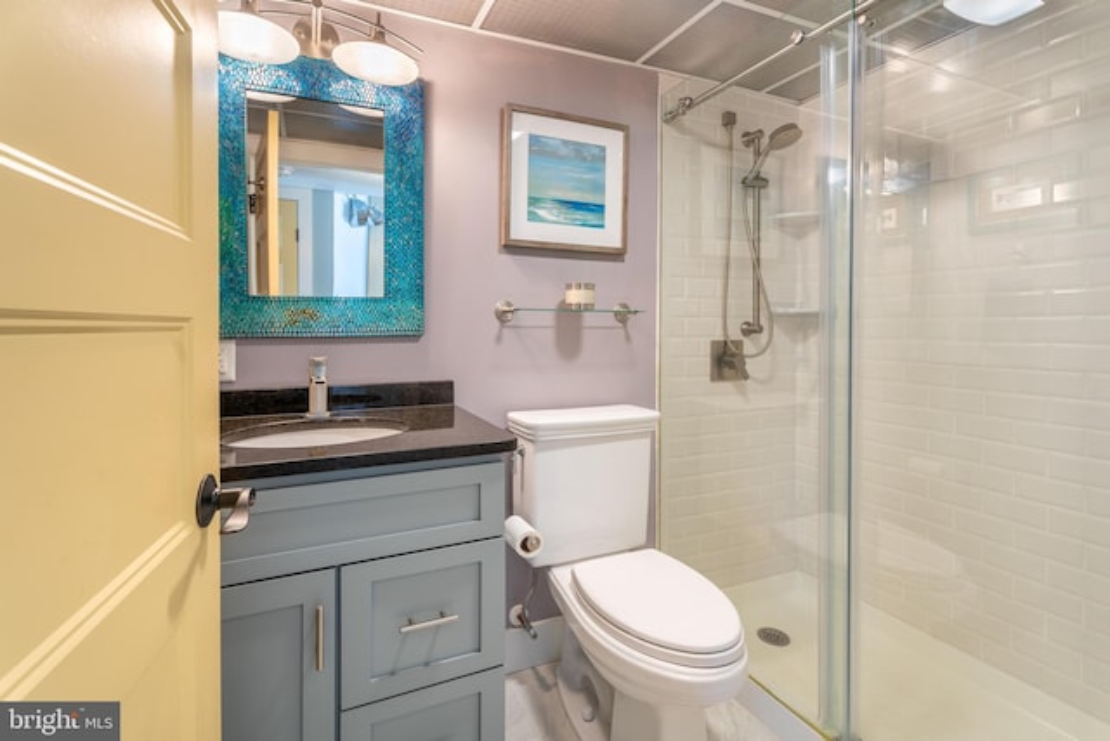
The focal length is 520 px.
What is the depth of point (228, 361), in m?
1.381
